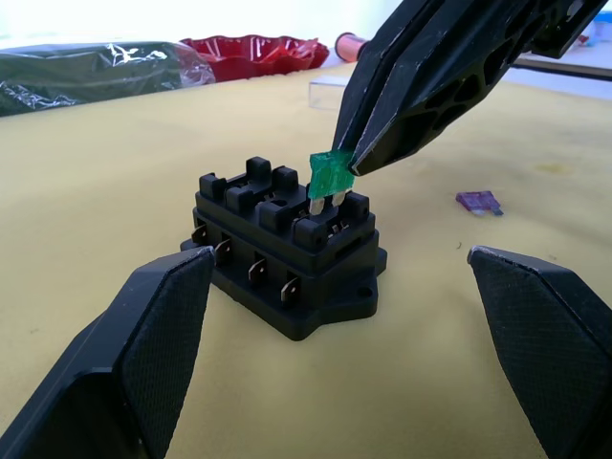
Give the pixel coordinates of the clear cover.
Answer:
(329,90)

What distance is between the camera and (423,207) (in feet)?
0.647

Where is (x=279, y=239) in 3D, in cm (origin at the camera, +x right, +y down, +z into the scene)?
(-0.8, 0.5, 12.5)

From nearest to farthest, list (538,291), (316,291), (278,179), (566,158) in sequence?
(538,291) → (316,291) → (278,179) → (566,158)

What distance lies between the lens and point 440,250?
16.4cm

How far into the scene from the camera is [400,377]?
0.108 m

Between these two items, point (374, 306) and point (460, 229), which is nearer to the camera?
point (374, 306)

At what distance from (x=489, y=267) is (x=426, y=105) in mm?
45

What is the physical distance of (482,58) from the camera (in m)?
0.093

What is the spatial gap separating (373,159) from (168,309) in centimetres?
6.8

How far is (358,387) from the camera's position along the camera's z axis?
106mm

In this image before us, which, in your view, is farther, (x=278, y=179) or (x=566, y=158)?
(x=566, y=158)

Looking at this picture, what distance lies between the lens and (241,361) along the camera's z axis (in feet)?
0.373

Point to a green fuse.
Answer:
[331, 174]

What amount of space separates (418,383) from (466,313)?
1.46 inches

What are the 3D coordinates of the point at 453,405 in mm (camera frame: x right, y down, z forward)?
(40, 48, 98)

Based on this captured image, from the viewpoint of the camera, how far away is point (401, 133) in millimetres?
104

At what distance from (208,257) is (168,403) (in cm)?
3.9

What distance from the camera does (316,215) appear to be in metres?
0.128

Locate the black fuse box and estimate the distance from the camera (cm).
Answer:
(286, 264), 12.3 cm
